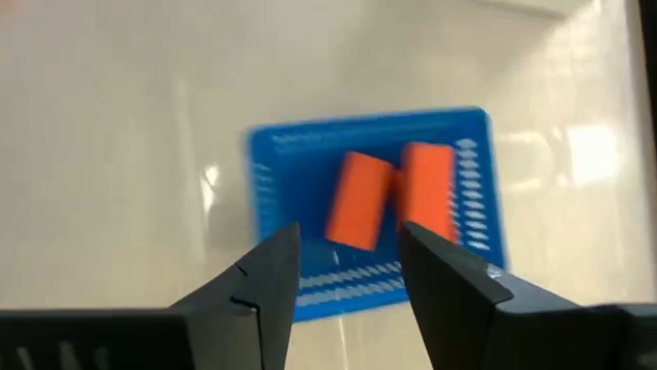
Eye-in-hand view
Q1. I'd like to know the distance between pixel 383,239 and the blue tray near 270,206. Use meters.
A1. 0.097 m

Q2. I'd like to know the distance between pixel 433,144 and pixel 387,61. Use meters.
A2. 0.083 m

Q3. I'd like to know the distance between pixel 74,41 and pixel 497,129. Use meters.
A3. 0.325 m

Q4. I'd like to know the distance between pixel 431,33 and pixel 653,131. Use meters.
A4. 0.227 m

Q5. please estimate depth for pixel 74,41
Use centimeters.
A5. 22.7 cm

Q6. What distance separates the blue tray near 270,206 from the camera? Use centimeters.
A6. 20.9 cm

